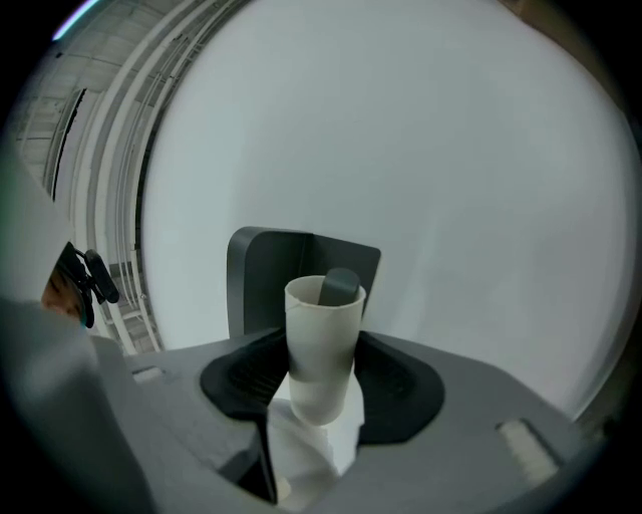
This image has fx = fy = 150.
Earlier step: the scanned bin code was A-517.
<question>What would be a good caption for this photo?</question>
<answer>Gripper at a white cylinder on a pale surface</answer>
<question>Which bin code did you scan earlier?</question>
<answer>A-517</answer>
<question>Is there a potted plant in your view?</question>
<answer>No, there is no potted plant in view.</answer>
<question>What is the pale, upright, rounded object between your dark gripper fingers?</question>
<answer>It looks like a white cylinder, such as a tube or cup.</answer>
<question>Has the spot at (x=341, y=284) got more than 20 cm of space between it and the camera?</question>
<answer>no</answer>
